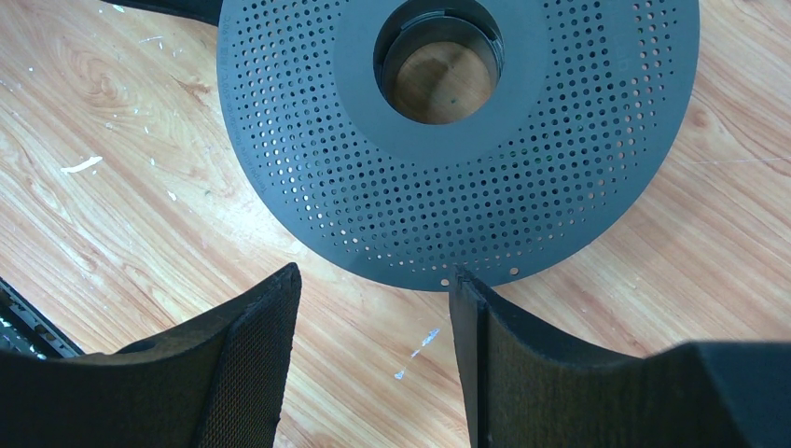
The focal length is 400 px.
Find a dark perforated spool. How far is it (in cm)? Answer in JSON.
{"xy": [490, 191], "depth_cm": 16.9}
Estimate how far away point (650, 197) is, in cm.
22.1
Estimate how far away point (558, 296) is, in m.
0.234
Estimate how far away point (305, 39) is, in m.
0.175
